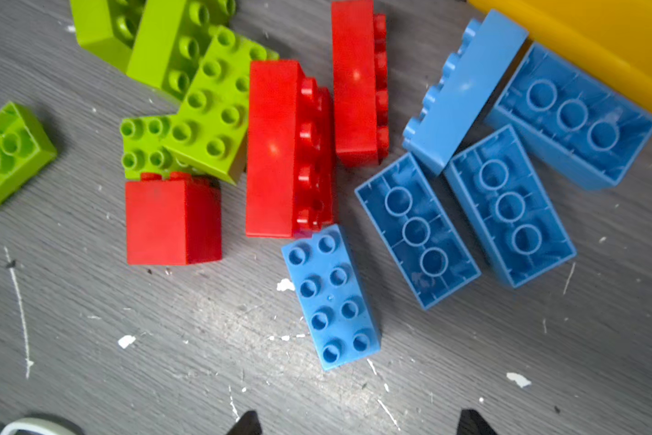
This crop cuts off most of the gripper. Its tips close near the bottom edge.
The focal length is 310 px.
Q: How much up-down offset separates the bright yellow plastic bin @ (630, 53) from the TCP's approach line in the tool frame? Answer in a sentence.
A: In the end effector frame, the vertical misalignment between the approach axis and the bright yellow plastic bin is 0.098 metres up.
Q: how far is the blue studded rectangular plastic brick away from the gripper tips
Answer in a sentence.
A: Right now, the blue studded rectangular plastic brick is 0.068 metres from the gripper tips.
Q: Relative to the hand, does the bright yellow plastic bin fall on the left or right? Answer in a sentence.
A: In the photo, the bright yellow plastic bin is found to the right of the gripper.
Q: Along the approach direction, how far is the bright yellow plastic bin past the fingertips? Answer in a sentence.
A: Ignoring sideways offset, the bright yellow plastic bin is ahead of the fingertips along the gripper's axis by 0.080 metres.
